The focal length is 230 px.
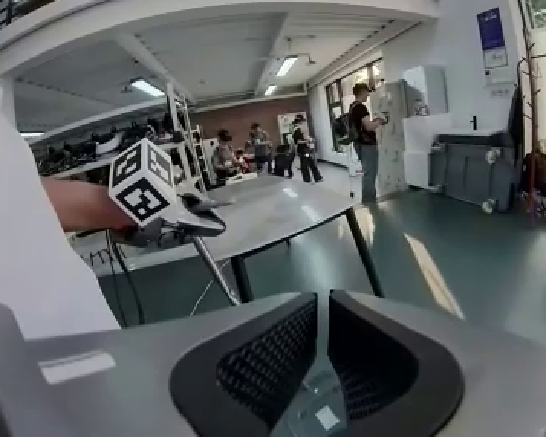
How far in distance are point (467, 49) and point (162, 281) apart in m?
3.934

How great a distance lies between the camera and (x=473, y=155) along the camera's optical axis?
1.722m

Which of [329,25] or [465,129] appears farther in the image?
[329,25]

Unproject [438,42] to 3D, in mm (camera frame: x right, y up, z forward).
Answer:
(1972, 2181, 1886)

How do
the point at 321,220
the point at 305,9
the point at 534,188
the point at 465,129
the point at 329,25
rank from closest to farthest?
the point at 321,220 → the point at 534,188 → the point at 305,9 → the point at 465,129 → the point at 329,25

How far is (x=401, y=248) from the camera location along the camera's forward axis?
5.373 ft

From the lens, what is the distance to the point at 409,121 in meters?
2.466

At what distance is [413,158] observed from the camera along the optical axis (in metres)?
2.577

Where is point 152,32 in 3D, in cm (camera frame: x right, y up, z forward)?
(-152.2, 204.2, 212.6)

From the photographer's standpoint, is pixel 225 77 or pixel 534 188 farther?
pixel 225 77

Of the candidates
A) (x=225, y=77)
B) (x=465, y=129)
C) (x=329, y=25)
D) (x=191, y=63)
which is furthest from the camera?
(x=225, y=77)

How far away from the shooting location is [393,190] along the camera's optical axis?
10.643 ft

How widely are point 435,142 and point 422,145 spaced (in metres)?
0.178

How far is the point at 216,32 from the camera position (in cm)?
243.3

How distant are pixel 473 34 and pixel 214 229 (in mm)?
3100

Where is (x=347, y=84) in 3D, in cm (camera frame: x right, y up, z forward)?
(148.9, 279.9, 416.4)

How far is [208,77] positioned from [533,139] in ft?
16.488

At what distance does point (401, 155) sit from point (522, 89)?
178.5 cm

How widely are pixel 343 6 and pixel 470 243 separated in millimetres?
2532

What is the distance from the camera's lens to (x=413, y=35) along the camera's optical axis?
2.198 meters

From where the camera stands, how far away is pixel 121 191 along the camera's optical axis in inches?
10.76

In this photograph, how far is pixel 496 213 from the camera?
5.124ft

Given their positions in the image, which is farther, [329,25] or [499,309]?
[329,25]
